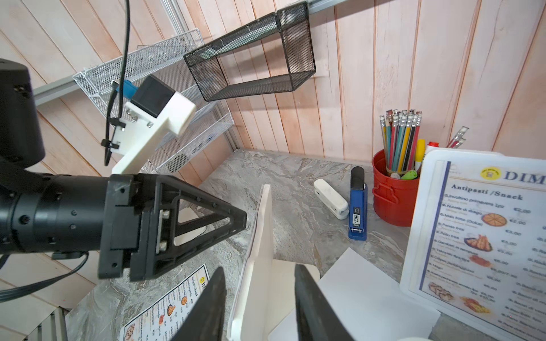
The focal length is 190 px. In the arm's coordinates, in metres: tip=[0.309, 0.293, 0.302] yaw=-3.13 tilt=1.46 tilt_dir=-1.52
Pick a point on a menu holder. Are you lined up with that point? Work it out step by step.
Menu holder: at (475, 271)
Where the gripper would land if lowered straight down: below the picture
Offset right in the picture ~ 0.198 m
Offset up in the picture ~ 0.080 m
Picture right, in the arm's axes = (cos(yaw), sin(yaw)) = (cos(-3.13), sin(-3.13)) = (-1.000, -0.012)
Picture up, in the arm's axes = (-sin(yaw), cos(yaw)) = (0.012, -1.000)
Move = offset right * picture right + offset up * picture up = 0.198 * (-1.000, -0.012) + 0.080 * (0.012, -1.000) = (-0.197, -0.082) m
New position = tip + move = (0.309, 0.293) + (-0.197, -0.082) = (0.112, 0.211) m
Length of the move = sqrt((-0.197)**2 + (-0.082)**2) = 0.213 m
Lined up (within 0.02 m)? 0.213 >= 0.02, so no
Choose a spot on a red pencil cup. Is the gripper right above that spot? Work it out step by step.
Red pencil cup: at (395, 193)
Where the gripper would land if lowered straight down: below the picture
Offset right in the picture ~ 0.177 m
Offset up in the picture ~ 0.209 m
Picture right, in the arm's axes = (cos(yaw), sin(yaw)) = (cos(-3.13), sin(-3.13)) = (-1.000, -0.012)
Picture up, in the arm's axes = (-sin(yaw), cos(yaw)) = (0.012, -1.000)
Move = offset right * picture right + offset up * picture up = 0.177 * (-1.000, -0.012) + 0.209 * (0.012, -1.000) = (-0.174, -0.211) m
New position = tip + move = (0.309, 0.293) + (-0.174, -0.211) = (0.135, 0.082) m
Length of the move = sqrt((-0.174)**2 + (-0.211)**2) = 0.273 m
Lined up (within 0.02 m)? 0.273 >= 0.02, so no
